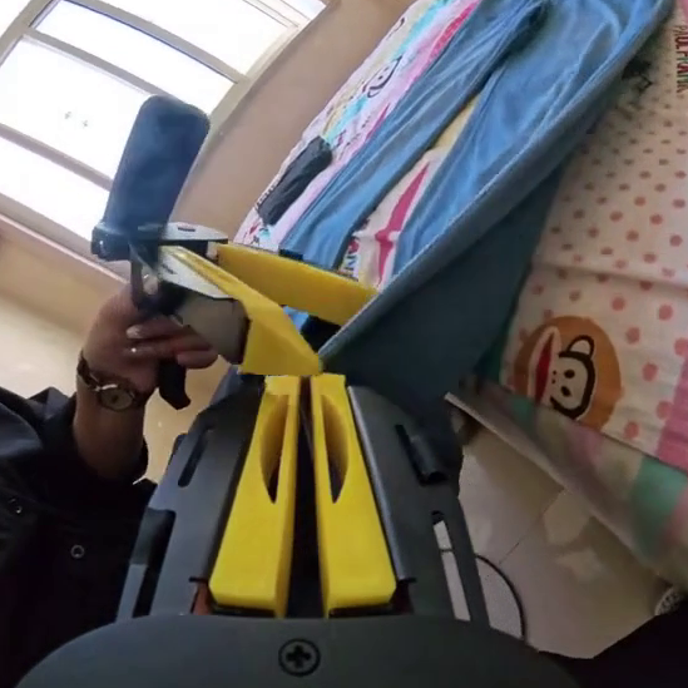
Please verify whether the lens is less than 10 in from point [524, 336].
yes
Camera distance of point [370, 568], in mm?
58 mm
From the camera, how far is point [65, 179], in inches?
48.9 in
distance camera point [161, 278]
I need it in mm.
139 mm
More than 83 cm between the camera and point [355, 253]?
no
